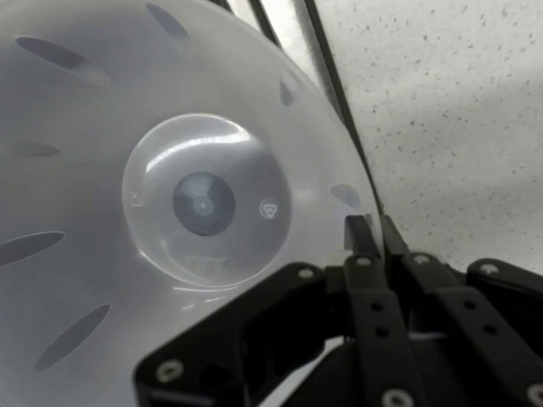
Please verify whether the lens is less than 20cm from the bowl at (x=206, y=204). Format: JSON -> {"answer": false}
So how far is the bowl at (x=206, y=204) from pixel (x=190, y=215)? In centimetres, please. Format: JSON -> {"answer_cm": 1.3}
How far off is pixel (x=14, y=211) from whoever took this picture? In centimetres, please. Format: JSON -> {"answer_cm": 22.2}
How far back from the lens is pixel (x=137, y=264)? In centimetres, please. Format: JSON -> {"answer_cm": 26.1}
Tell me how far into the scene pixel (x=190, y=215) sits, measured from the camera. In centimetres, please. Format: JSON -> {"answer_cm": 25.4}
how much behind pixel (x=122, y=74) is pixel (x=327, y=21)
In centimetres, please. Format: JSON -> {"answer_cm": 5.3}
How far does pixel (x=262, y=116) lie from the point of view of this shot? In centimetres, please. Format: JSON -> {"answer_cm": 21.3}
